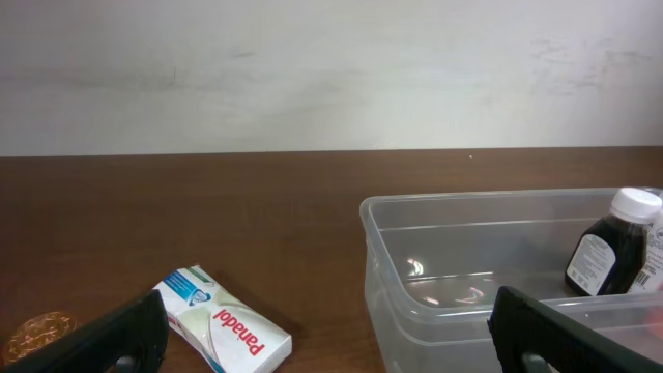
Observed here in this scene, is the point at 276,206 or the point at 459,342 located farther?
the point at 276,206

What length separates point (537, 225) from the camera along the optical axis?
32.8 cm

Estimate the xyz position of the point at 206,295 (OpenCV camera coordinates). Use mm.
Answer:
(-101, 87, 269)

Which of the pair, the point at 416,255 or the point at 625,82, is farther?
the point at 625,82

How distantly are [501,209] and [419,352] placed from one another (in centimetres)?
16.2

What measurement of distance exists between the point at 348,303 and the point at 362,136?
37.6 centimetres

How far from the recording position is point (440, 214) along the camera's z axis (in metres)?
0.307

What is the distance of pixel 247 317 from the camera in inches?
10.06

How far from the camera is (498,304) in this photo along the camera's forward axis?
0.302ft

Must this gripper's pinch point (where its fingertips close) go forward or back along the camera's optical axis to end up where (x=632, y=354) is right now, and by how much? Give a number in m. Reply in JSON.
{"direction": "back", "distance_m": 0.036}

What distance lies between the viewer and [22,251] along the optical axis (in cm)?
35.5

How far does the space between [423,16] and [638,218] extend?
0.421 metres

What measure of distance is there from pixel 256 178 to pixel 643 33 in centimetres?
75.8

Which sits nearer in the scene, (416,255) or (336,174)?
(416,255)

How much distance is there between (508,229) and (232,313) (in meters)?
0.263

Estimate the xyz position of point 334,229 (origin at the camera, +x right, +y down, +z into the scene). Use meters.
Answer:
(0.002, 0.052, 0.418)

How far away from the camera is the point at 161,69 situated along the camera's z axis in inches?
20.63

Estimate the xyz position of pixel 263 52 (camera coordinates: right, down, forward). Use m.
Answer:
(-0.110, -0.216, 0.536)

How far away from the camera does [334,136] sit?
24.46 inches

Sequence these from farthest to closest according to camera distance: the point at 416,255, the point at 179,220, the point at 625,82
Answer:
the point at 625,82
the point at 179,220
the point at 416,255

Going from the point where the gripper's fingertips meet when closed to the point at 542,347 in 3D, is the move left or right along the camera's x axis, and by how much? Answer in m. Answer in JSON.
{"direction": "right", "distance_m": 0.047}

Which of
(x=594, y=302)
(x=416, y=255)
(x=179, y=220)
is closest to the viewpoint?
(x=594, y=302)

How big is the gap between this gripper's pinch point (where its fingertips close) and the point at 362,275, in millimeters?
265

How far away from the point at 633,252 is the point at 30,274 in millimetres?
562

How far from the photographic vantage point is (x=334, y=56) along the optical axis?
555mm

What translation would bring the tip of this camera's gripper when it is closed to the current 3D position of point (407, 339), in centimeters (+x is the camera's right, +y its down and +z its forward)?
(5.0, 6.6, 12.5)

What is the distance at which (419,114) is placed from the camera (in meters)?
0.628
